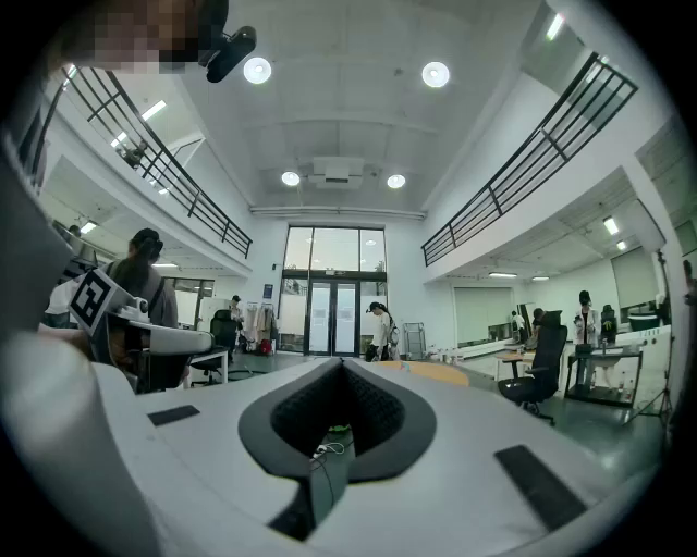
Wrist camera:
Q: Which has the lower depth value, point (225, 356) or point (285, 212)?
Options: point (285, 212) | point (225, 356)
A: point (225, 356)
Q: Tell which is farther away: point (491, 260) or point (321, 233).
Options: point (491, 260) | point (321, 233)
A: point (321, 233)
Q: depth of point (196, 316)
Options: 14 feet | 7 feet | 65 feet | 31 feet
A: 14 feet
